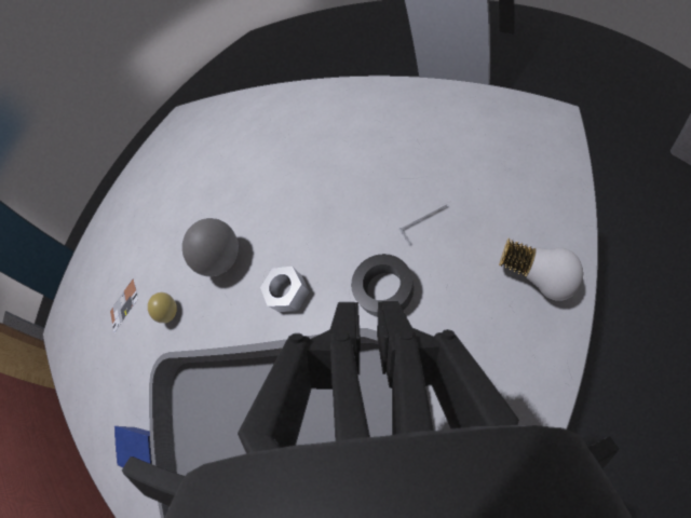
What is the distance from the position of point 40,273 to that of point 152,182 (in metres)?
2.300

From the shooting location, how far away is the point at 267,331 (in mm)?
260

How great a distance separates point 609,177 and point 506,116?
1186 mm

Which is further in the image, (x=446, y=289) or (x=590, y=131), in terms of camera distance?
(x=590, y=131)

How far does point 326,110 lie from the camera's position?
0.400 meters

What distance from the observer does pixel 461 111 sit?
0.319 metres

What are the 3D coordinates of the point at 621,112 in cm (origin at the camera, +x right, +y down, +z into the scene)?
(176.0, -93.3, 95.3)

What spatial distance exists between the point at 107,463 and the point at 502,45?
291.2 centimetres

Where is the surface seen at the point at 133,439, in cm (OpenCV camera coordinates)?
(-24.5, 20.9, 20.5)

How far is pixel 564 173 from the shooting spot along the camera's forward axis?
237mm

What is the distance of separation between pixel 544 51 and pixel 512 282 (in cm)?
253.4

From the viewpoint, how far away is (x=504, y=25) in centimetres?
155.3

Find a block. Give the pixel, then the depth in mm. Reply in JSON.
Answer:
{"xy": [132, 445], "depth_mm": 202}

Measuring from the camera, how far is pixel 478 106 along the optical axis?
31.6 cm

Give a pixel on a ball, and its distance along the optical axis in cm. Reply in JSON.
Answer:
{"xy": [209, 247], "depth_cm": 26.0}

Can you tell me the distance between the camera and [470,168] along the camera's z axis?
0.275 meters

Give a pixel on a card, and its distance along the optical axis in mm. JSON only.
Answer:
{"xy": [123, 304], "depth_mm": 354}

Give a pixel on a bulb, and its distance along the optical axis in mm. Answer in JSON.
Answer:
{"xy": [545, 268], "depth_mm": 174}

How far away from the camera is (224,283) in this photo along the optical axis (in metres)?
0.304

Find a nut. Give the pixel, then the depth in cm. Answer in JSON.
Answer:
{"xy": [276, 285], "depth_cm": 27.0}

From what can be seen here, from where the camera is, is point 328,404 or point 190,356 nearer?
point 328,404

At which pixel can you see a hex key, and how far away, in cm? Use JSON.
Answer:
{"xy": [417, 221], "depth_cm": 26.3}
